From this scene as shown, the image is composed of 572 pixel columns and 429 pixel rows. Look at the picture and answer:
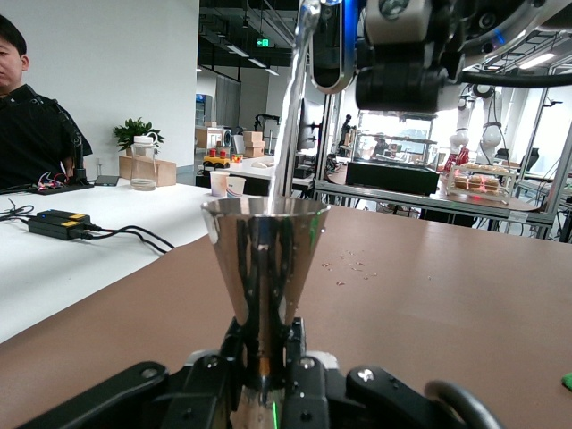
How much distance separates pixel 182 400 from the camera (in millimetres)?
92

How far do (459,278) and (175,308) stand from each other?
1.890 ft

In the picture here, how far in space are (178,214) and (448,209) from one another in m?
1.368

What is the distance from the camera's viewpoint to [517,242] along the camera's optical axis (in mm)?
1074

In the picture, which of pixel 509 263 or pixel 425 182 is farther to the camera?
pixel 425 182

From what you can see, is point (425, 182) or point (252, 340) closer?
point (252, 340)

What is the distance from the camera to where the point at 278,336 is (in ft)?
0.410

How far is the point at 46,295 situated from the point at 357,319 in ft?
1.539

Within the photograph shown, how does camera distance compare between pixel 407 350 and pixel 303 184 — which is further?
pixel 303 184

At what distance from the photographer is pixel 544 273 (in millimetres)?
820

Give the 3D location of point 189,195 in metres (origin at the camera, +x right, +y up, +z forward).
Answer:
(-0.370, 0.086, 1.289)

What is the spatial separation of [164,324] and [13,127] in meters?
1.029

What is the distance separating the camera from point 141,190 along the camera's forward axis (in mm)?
1273

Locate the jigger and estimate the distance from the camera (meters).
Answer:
[264, 256], 0.108 meters

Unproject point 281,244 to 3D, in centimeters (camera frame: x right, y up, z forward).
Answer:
(-0.2, -0.8, 10.7)

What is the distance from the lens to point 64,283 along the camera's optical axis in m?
0.554

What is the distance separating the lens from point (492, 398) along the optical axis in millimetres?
389

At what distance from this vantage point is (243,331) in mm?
129
